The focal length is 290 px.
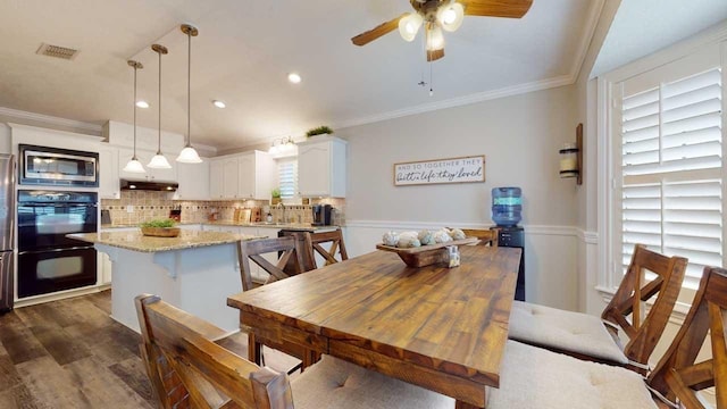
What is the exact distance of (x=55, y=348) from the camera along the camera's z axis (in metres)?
2.43

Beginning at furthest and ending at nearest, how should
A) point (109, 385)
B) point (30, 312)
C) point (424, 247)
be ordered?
point (30, 312)
point (109, 385)
point (424, 247)

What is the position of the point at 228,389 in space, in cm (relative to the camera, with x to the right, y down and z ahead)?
(-20, 27, 43)

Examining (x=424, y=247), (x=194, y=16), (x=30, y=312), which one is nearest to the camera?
(x=424, y=247)

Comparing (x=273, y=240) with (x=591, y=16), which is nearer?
(x=273, y=240)

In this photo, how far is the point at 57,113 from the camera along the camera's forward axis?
398cm

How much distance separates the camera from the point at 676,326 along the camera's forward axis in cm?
176

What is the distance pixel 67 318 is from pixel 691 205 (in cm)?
529

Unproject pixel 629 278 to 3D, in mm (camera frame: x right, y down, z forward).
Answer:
(1248, 348, 1377)

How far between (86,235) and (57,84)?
2.02 meters

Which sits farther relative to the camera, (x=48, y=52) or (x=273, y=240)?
(x=48, y=52)

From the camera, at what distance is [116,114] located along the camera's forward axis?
4.13 m

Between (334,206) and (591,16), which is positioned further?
(334,206)

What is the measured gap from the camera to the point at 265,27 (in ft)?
8.32

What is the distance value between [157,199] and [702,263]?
6582mm

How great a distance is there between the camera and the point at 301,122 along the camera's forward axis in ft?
14.2

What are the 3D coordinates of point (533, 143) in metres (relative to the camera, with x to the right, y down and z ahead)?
(1.72, -0.61, 2.97)

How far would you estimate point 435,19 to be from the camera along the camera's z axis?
1.58 metres

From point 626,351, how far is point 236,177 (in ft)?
17.1

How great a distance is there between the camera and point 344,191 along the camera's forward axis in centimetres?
420

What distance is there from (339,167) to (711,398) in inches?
147

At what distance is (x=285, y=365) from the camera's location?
2.18 m

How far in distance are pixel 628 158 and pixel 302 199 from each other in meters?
3.89
